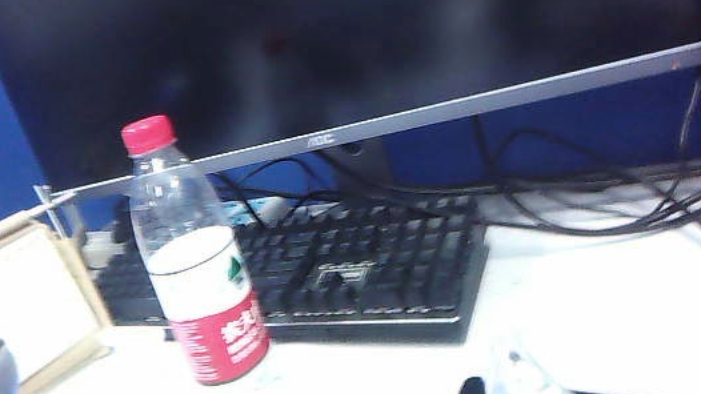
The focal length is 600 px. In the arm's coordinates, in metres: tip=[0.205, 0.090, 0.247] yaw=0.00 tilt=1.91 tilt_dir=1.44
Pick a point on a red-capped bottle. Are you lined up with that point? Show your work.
Red-capped bottle: at (183, 232)
Going straight down, the gripper lands: below the picture
Gap right in the picture ≈ -0.106 m
Gap up in the picture ≈ 0.297 m
Picture right, in the arm's axes = (cos(yaw), sin(yaw)) = (cos(0.00), sin(0.00)) = (1.000, 0.000)
Picture up, in the arm's axes = (-sin(yaw), cos(yaw)) = (0.000, 1.000)
Move = gap right · picture right + gap up · picture up = -0.106 · (1.000, 0.000) + 0.297 · (0.000, 1.000) = (-0.106, 0.297) m
New position = tip + move = (0.205, 0.090) + (-0.106, 0.297) = (0.099, 0.387) m
Length of the move = √((-0.106)² + 0.297²) = 0.315 m
Lined up (within 0.02 m)? 0.315 ≥ 0.02, so no
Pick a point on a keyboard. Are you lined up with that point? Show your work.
Keyboard: at (384, 272)
Going straight down, the gripper lands: below the picture
Gap right in the picture ≈ 0.012 m
Gap up in the picture ≈ 0.362 m
Picture right, in the arm's axes = (cos(yaw), sin(yaw)) = (cos(0.00), sin(0.00)) = (1.000, 0.000)
Picture up, in the arm's axes = (-sin(yaw), cos(yaw)) = (0.000, 1.000)
Move = gap right · picture right + gap up · picture up = 0.012 · (1.000, 0.000) + 0.362 · (0.000, 1.000) = (0.012, 0.362) m
New position = tip + move = (0.205, 0.090) + (0.012, 0.362) = (0.217, 0.452) m
Length of the move = √(0.012² + 0.362²) = 0.362 m
Lined up (within 0.02 m)? 0.362 ≥ 0.02, so no
